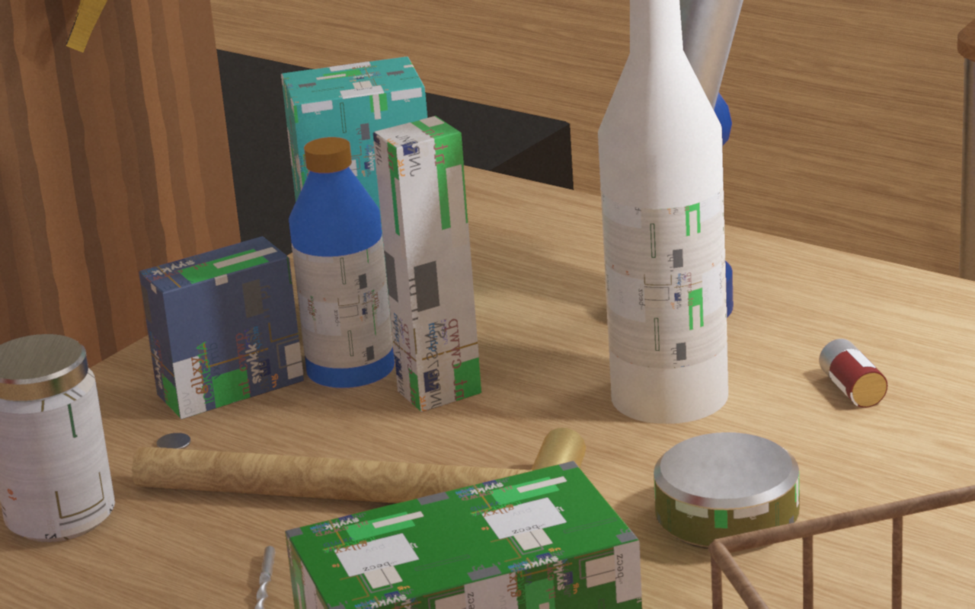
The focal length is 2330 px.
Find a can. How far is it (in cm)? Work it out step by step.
Position in the image: (724, 487)
Opposite edges: (655, 507), (797, 463)
Apparent size = sqrt((797 - 655)^2 + (507 - 463)^2) = 149 px
True size ≈ 8.7 cm
Distance from the camera = focal length * true size / apparent size = 2330 * 8.7 / 149 = 136.0 cm
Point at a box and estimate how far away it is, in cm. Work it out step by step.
Position in the image: (428, 262)
Opposite edges: (415, 121), (443, 404)
Apparent size = sqrt((443 - 415)^2 + (404 - 121)^2) = 284 px
True size ≈ 19.1 cm
Distance from the camera = focal length * true size / apparent size = 2330 * 19.1 / 284 = 156.7 cm
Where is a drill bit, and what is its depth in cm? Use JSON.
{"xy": [265, 575], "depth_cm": 134.3}
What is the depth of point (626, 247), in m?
1.437
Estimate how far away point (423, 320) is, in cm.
149.1
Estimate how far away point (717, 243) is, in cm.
144.5
